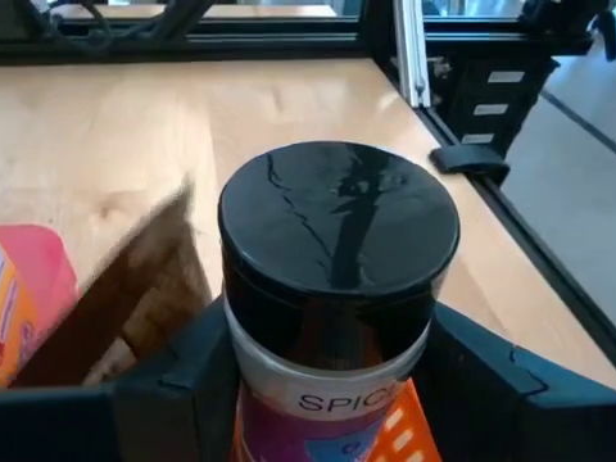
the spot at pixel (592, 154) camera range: 77.4 in
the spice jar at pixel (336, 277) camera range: 2.5 in
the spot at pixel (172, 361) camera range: 2.7 in
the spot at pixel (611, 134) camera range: 83.1 in
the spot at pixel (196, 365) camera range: 2.6 in
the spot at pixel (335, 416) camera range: 3.2 in
